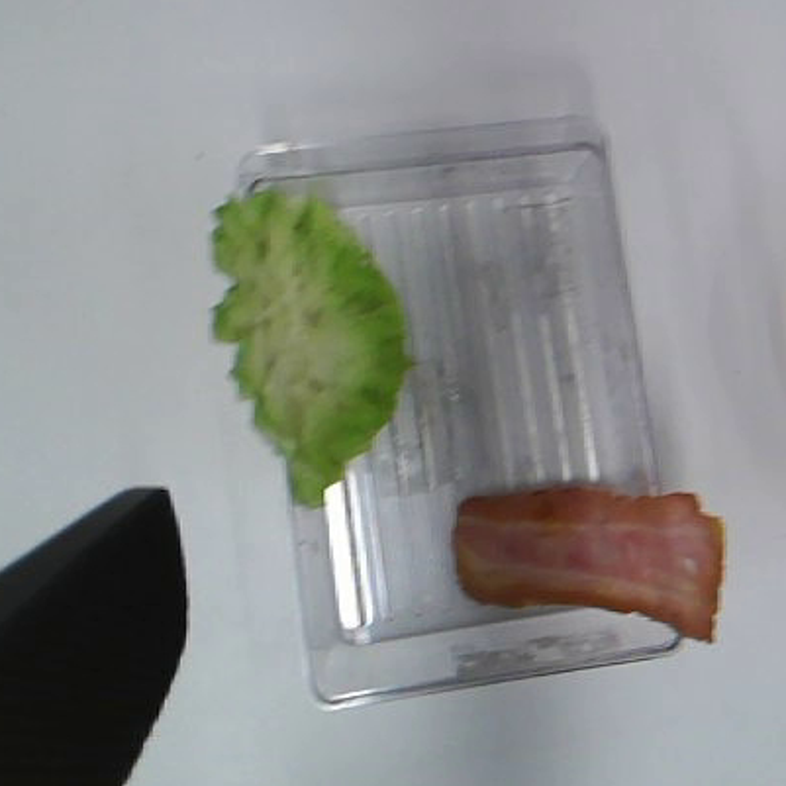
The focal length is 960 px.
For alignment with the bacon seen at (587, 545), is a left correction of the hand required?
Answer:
no
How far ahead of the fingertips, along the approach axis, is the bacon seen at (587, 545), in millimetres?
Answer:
220 millimetres
